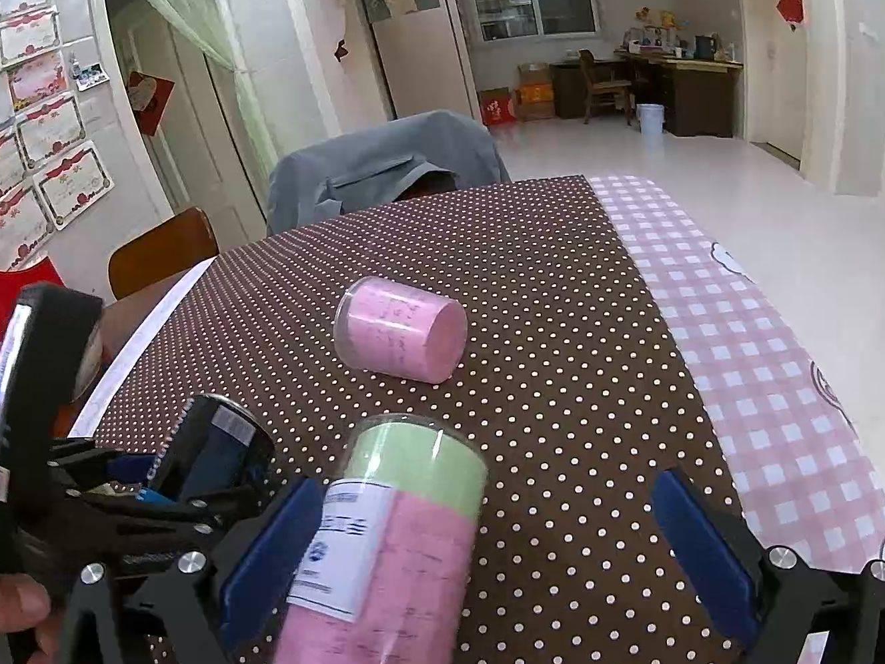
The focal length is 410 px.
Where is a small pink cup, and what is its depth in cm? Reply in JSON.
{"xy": [398, 329], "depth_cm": 24.1}
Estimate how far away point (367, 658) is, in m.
0.105
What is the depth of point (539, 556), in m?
0.177
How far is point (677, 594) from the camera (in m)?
0.148
